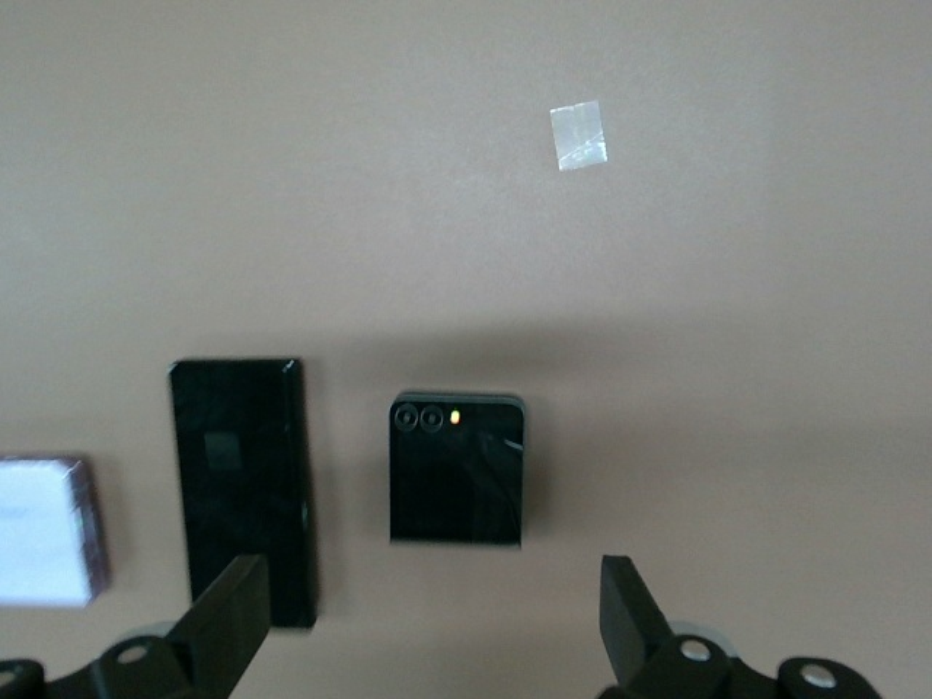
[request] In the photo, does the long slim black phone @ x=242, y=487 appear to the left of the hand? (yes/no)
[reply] yes
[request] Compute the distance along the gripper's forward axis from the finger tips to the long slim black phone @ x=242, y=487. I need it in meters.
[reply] about 0.147 m
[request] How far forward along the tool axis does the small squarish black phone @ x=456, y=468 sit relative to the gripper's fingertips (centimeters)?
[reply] about 12.9 cm
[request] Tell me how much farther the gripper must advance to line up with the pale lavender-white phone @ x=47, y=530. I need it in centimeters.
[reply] about 15.1 cm
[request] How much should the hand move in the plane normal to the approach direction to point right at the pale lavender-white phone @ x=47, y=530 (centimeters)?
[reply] 23.1 cm to the left; 5.1 cm down
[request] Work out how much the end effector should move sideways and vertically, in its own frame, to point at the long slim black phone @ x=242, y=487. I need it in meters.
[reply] 0.117 m to the left; 0.024 m down
